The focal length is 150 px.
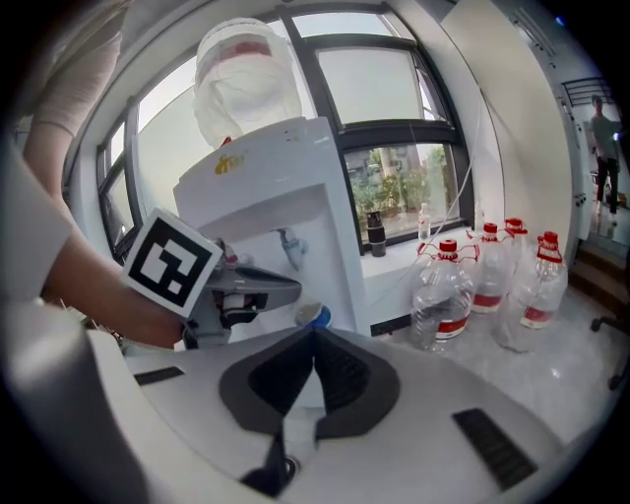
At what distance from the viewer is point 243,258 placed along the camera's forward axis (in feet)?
0.796

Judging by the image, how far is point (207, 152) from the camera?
0.740 meters

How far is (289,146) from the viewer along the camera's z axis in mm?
170

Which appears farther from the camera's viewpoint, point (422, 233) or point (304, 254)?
point (422, 233)

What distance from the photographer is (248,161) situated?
177 millimetres

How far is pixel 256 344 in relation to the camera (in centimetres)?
7.6

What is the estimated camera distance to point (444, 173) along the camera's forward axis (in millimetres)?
889

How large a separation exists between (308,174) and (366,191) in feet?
2.795

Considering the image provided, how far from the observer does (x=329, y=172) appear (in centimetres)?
18.4

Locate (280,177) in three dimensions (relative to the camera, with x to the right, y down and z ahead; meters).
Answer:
(-0.051, -0.099, 0.184)

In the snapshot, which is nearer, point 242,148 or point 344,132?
point 242,148

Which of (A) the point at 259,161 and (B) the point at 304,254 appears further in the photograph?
(B) the point at 304,254

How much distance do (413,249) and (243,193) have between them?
834 millimetres

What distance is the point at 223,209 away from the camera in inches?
7.90

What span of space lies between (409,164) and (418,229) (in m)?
0.489

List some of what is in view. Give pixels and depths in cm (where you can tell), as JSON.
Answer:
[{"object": "water dispenser", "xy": [296, 212]}, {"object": "yellow logo", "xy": [227, 166], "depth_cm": 17.9}]

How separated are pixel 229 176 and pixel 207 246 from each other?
145 millimetres

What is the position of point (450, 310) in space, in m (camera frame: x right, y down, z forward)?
(0.504, 0.225, 0.432)
